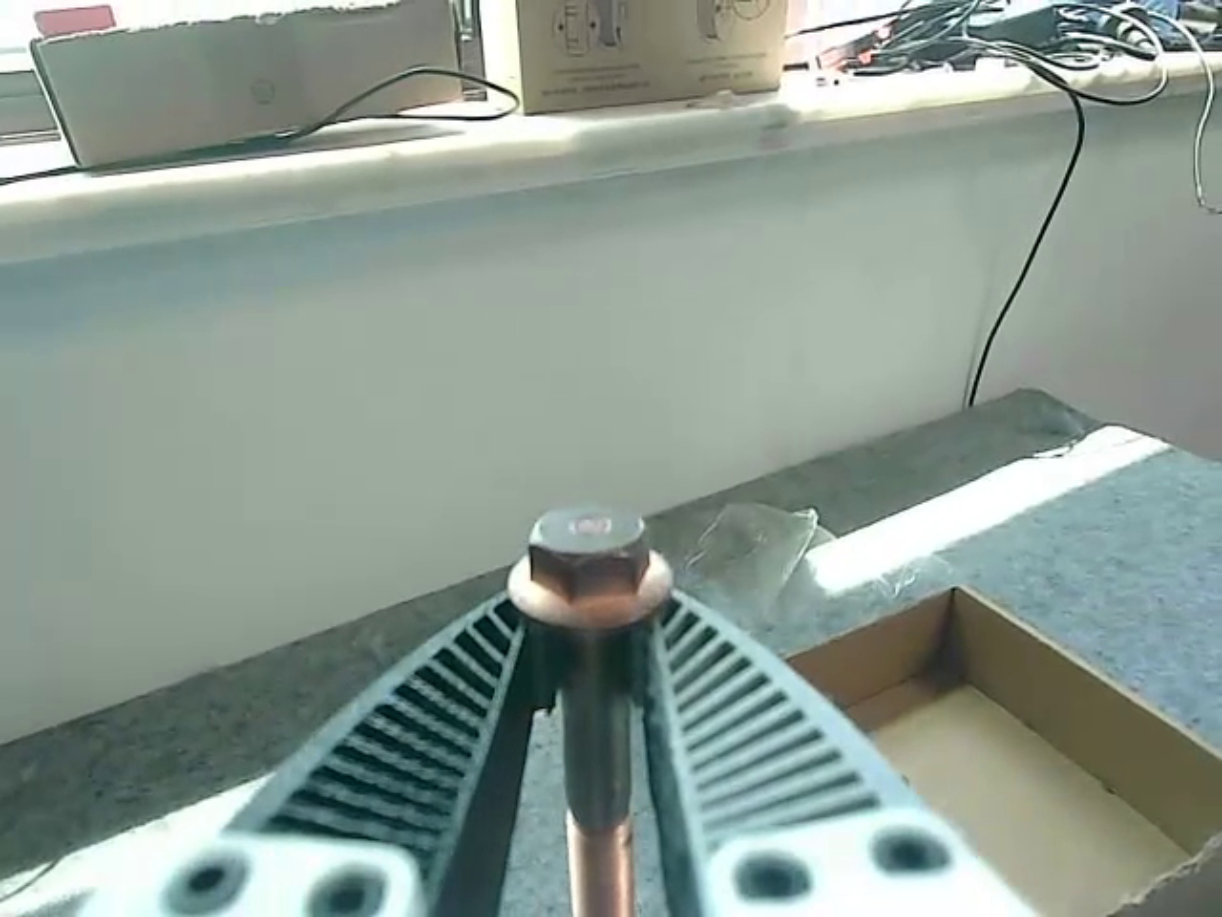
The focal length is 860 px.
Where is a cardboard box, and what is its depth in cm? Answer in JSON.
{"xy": [569, 56], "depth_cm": 49.2}
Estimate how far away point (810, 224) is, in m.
0.586
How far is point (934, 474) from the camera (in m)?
0.647
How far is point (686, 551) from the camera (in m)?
0.567
